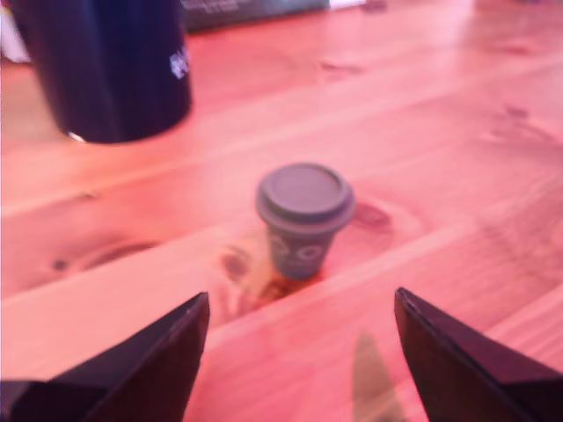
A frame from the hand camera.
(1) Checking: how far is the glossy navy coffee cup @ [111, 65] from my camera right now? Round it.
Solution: Close to 19 centimeters.
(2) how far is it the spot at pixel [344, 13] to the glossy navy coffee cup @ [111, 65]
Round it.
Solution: ~25 centimeters
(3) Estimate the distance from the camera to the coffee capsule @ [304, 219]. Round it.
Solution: Its depth is about 13 centimeters.
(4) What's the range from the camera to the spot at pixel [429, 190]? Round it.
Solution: Somewhere near 20 centimeters.
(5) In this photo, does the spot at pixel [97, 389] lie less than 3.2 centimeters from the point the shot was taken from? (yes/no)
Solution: no
